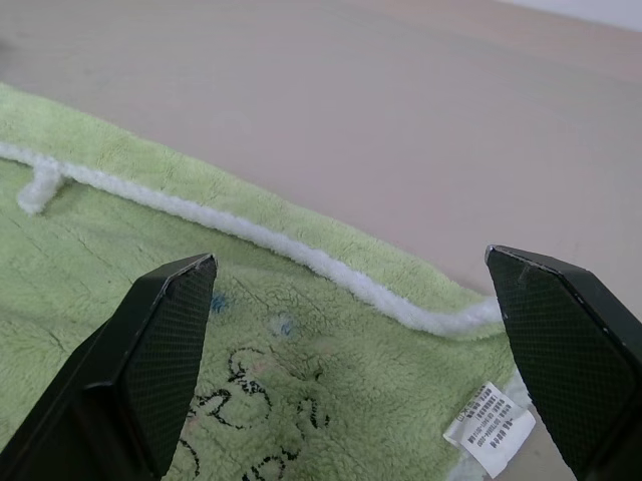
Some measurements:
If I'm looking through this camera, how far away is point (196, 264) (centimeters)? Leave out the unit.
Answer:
9.3
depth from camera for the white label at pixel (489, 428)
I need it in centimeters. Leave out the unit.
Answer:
12.5
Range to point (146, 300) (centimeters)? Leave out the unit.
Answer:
7.0
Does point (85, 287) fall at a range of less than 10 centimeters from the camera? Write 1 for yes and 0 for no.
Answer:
0
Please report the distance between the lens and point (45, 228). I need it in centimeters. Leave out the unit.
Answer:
18.6
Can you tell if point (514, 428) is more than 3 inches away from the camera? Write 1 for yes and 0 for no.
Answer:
1
